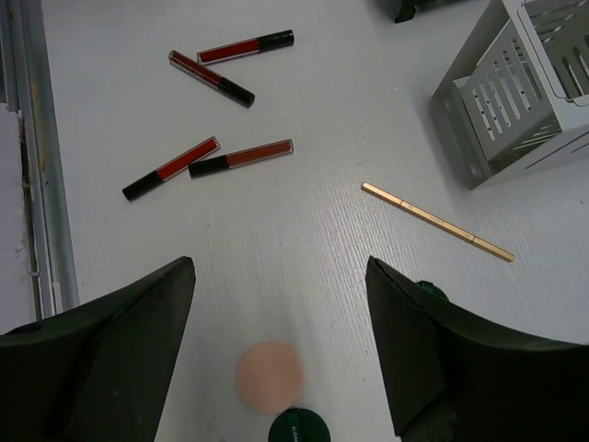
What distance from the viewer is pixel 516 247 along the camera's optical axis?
1.090 feet

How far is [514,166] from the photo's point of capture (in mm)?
284

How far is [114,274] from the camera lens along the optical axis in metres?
0.34

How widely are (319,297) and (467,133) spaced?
8.54 inches

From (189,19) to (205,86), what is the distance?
0.286 ft

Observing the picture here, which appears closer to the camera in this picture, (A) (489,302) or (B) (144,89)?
(A) (489,302)

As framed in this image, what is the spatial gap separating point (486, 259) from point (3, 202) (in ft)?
1.55

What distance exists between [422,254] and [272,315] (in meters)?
0.15

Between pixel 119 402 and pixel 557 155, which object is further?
pixel 557 155

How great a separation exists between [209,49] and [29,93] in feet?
0.66

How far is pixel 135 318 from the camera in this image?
95mm

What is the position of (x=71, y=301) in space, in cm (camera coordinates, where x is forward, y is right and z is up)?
(33.7, -21.1, -7.1)

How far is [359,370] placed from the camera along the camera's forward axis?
31.5 centimetres

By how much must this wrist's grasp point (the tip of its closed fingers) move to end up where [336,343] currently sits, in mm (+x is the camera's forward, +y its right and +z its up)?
(171, 43, -87)

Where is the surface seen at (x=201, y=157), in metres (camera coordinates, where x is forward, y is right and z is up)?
(0.358, -0.093, 0.069)

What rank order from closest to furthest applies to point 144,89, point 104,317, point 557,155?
point 104,317
point 557,155
point 144,89

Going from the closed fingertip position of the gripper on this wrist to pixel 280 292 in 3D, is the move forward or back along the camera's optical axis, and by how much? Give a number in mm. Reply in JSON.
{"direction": "forward", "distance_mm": 182}

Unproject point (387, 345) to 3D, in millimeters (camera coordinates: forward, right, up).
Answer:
(117, 30, -39)

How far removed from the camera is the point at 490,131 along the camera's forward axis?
12.22 inches

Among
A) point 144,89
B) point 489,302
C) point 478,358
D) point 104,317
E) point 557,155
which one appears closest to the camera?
point 478,358

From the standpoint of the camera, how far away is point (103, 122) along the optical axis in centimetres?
37.5

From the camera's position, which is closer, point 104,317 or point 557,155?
point 104,317

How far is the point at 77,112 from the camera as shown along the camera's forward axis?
1.240 feet

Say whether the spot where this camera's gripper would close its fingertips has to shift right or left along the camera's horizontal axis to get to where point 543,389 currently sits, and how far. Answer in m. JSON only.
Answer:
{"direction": "right", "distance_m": 0.041}

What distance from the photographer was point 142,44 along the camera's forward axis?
39.3cm

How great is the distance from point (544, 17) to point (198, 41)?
0.32 metres

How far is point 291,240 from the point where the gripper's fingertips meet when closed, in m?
0.19
